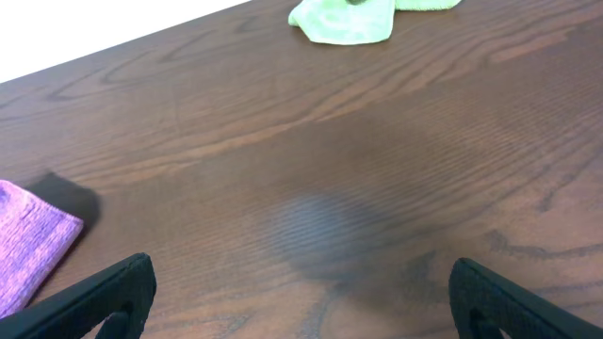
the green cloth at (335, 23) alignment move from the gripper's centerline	Right 0.051 m, then up 0.080 m.
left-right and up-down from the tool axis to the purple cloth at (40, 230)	Left 0.273 m, then down 0.121 m.
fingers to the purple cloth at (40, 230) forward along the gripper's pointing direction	0.189 m.
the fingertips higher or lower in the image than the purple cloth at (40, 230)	Lower.
